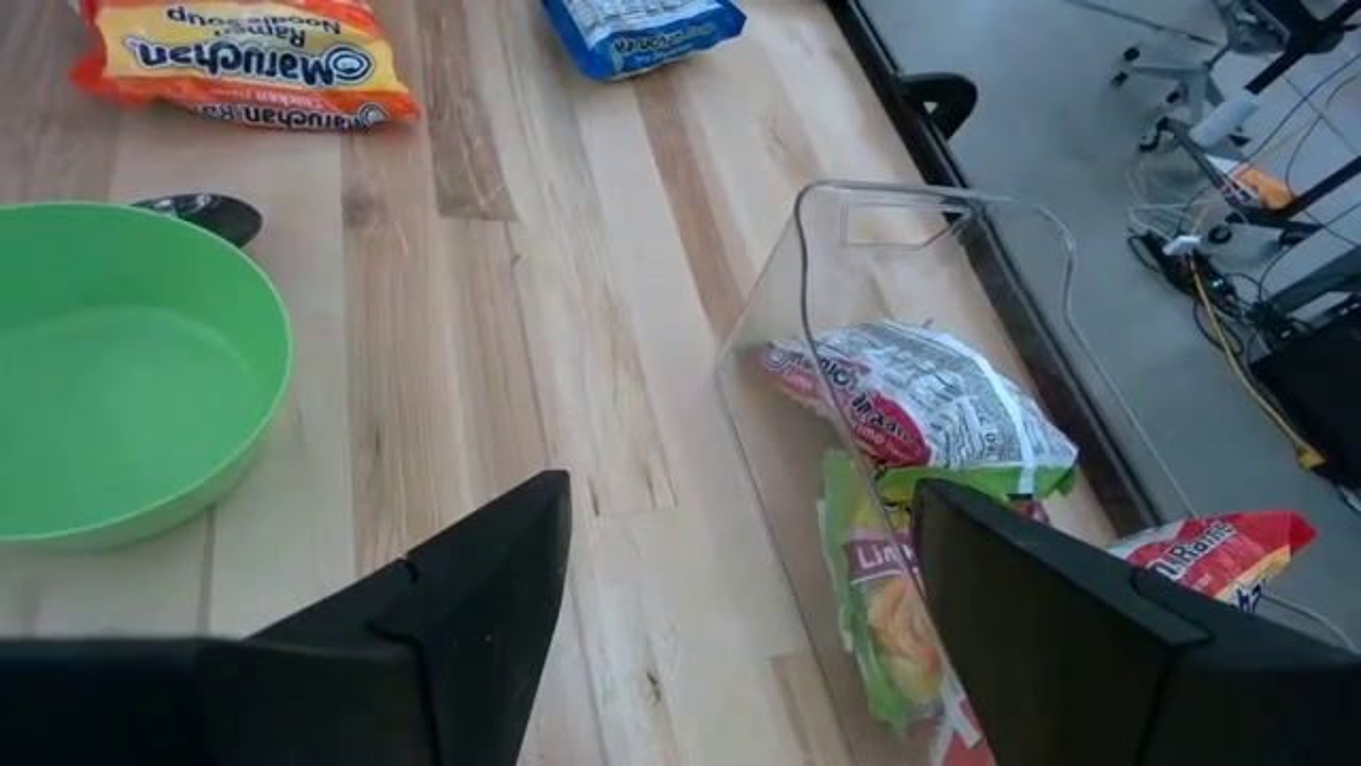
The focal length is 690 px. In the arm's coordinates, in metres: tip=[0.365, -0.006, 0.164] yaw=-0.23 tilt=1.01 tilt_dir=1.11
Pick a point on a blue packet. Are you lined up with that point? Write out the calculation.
Blue packet: pixel (626, 35)
Going straight down, the gripper lands at: (536, 707)
Offset right in the picture ≈ 0.000 m
Offset up in the picture ≈ 0.373 m
Picture right, in the arm's axes = (cos(yaw), sin(yaw)) = (cos(-0.23), sin(-0.23)) = (0.974, -0.228)
Picture up, in the arm's axes = (-sin(yaw), cos(yaw)) = (0.228, 0.974)
Move = offset right × picture right + offset up × picture up = 0.000 × (0.974, -0.228) + 0.373 × (0.228, 0.974) = (0.085, 0.363) m
New position = tip + move = (0.365, -0.006) + (0.085, 0.363) = (0.450, 0.357) m
Distance to move = √(0.085² + 0.363²) = 0.373 m
Lined up (within 0.02 m)? 0.373 ≥ 0.02, so no
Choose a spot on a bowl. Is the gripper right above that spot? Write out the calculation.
Bowl: pixel (143, 318)
Going straight down, the gripper lands at: (536, 707)
Offset right in the picture ≈ -0.167 m
Offset up in the picture ≈ 0.123 m
Picture right, in the arm's axes = (cos(yaw), sin(yaw)) = (cos(-0.23), sin(-0.23)) = (0.974, -0.228)
Picture up, in the arm's axes = (-sin(yaw), cos(yaw)) = (0.228, 0.974)
Move = offset right × picture right + offset up × picture up = -0.167 × (0.974, -0.228) + 0.123 × (0.228, 0.974) = (-0.135, 0.158) m
New position = tip + move = (0.365, -0.006) + (-0.135, 0.158) = (0.230, 0.152) m
Distance to move = √((-0.135)² + 0.158²) = 0.208 m
Lined up (within 0.02 m)? 0.208 ≥ 0.02, so no
